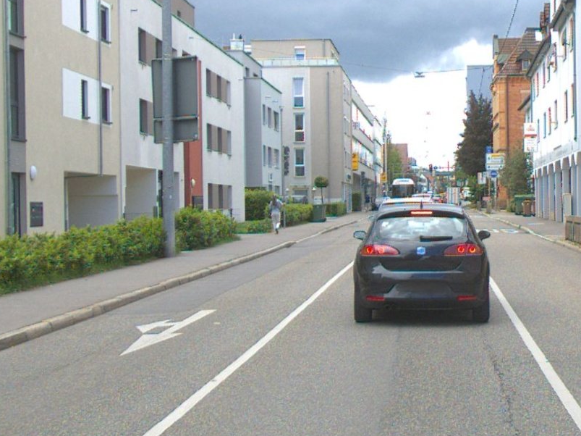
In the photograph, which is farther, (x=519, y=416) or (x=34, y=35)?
(x=34, y=35)

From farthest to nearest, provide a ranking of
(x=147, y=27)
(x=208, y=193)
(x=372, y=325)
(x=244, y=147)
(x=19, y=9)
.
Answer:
1. (x=244, y=147)
2. (x=208, y=193)
3. (x=147, y=27)
4. (x=19, y=9)
5. (x=372, y=325)

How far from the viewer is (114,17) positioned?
4510cm

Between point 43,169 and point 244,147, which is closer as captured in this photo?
point 43,169

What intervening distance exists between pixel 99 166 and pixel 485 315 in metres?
30.3

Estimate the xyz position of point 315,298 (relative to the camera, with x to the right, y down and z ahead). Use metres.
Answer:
(0.39, 1.20, 18.56)

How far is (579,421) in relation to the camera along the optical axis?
819cm

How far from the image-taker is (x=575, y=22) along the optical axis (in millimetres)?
48194

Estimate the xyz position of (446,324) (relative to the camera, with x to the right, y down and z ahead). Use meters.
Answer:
(1.91, 1.25, 14.31)

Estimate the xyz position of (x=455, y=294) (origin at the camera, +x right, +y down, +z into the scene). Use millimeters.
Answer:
(1950, 865, 13749)

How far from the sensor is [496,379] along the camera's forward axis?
10.0 meters

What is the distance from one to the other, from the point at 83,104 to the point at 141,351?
2918 cm

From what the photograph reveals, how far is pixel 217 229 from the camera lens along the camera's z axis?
1490 inches

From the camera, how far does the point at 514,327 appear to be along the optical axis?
45.9ft

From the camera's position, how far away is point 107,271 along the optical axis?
25.4 m

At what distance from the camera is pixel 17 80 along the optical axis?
35.5m

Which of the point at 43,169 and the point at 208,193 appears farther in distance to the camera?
the point at 208,193

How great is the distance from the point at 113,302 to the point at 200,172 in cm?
4261

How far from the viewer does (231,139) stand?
70.4 meters

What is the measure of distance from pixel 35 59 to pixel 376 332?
2494 centimetres

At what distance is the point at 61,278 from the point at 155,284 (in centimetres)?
204

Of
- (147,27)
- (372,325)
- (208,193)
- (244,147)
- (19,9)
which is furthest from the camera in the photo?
(244,147)

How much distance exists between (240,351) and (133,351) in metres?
1.34
